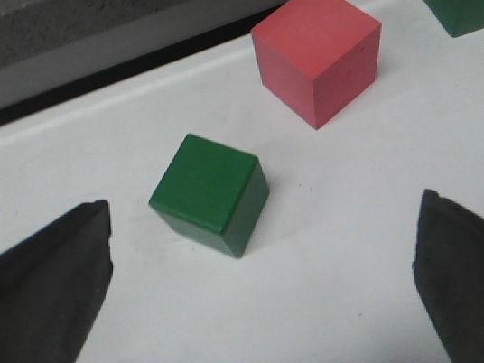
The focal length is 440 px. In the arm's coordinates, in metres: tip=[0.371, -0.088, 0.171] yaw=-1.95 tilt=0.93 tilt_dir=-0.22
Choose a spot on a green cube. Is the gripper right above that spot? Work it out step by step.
Green cube: pixel (210, 193)
Where the gripper would land: (306, 337)
Offset right in the picture ~ -0.047 m
Offset up in the picture ~ 0.065 m
Picture right, in the arm's axes = (cos(yaw), sin(yaw)) = (cos(-1.95), sin(-1.95)) = (-0.370, -0.929)
Picture up, in the arm's axes = (-sin(yaw), cos(yaw)) = (0.929, -0.370)
Move = offset right * picture right + offset up * picture up = -0.047 * (-0.370, -0.929) + 0.065 * (0.929, -0.370) = (0.078, 0.020) m
Target = tip + move = (0.371, -0.088) + (0.078, 0.020) = (0.449, -0.068) m
Distance to move = sqrt(0.078**2 + 0.020**2) = 0.081 m
Lined up (within 0.02 m)? 0.081 >= 0.02, so no
